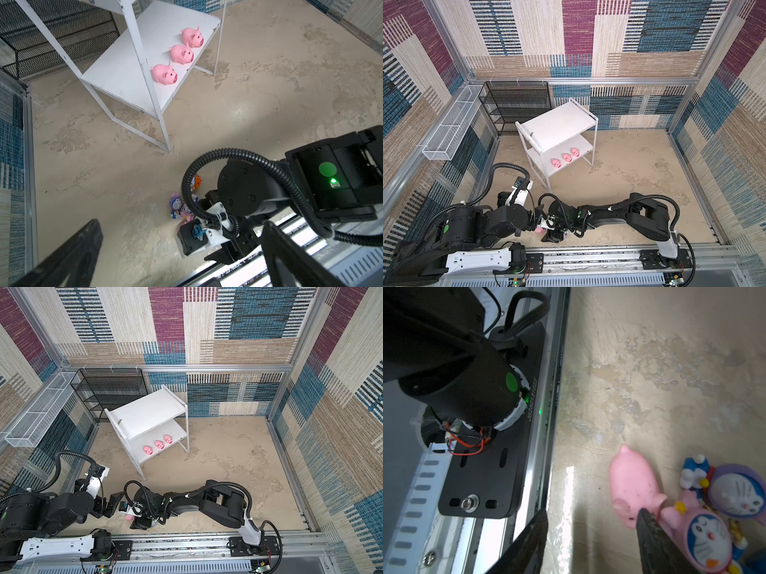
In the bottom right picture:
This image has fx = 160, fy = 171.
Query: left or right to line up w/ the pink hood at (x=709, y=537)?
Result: right
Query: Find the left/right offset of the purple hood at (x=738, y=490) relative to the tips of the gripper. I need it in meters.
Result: right 0.080
